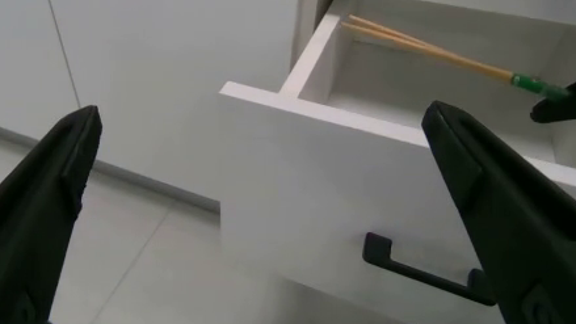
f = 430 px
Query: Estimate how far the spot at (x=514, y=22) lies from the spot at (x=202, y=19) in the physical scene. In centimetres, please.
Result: About 44.6 centimetres, straight-line.
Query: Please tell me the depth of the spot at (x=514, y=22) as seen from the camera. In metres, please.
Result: 0.653 metres or so.
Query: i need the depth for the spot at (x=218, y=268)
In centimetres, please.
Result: Somewhere near 78.9 centimetres.
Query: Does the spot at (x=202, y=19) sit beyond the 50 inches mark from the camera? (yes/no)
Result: no
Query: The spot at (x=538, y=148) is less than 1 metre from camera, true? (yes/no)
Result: yes
